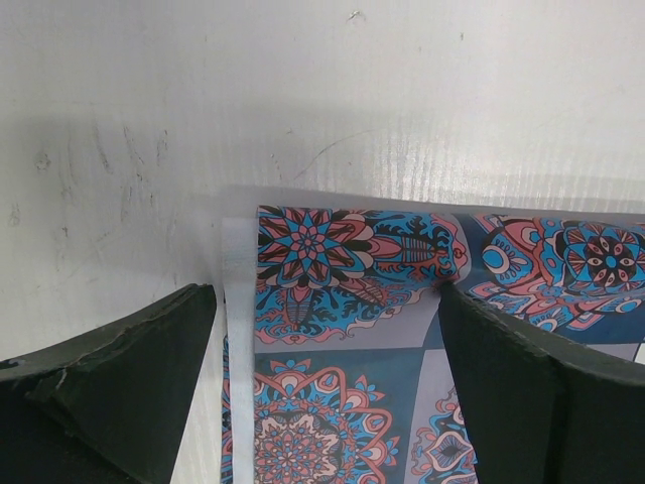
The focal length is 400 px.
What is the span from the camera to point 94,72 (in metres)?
0.126

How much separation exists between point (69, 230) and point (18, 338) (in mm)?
49

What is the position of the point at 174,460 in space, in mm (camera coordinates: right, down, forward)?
(-44, 63, 115)

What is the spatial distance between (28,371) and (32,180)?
0.093 metres

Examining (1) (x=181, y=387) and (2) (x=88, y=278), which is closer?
(1) (x=181, y=387)

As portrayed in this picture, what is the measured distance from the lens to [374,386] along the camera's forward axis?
178 millimetres

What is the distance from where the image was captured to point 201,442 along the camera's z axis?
0.173 meters

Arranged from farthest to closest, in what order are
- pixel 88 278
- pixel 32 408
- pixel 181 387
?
pixel 88 278
pixel 181 387
pixel 32 408

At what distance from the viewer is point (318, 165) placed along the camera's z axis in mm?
145

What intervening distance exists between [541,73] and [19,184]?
0.190m

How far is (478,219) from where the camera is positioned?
15.1cm

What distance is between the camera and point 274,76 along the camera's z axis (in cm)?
13.4

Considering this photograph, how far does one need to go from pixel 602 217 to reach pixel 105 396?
0.634 feet

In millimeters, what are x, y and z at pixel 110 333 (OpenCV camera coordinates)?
(-51, 21, 95)

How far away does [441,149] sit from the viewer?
15.0 cm

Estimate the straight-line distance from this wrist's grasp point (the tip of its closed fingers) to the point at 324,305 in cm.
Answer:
0.5

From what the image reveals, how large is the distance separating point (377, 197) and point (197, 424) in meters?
0.123

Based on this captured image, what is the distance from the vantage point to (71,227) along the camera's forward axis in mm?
139

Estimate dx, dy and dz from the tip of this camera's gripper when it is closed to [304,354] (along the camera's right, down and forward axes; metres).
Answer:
(-0.008, 0.027, 0.016)

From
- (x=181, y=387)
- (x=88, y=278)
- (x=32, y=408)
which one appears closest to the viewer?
(x=32, y=408)

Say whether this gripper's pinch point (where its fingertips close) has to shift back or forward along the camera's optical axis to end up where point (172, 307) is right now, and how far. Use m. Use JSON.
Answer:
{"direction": "back", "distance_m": 0.033}

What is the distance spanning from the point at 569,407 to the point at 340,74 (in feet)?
0.385

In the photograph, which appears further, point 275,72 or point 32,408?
point 275,72

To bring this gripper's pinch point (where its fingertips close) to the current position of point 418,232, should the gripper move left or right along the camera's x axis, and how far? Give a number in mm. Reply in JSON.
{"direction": "right", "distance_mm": 35}

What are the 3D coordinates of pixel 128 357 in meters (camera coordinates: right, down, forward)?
(-0.043, 0.025, 0.087)

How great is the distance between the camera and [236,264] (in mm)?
150
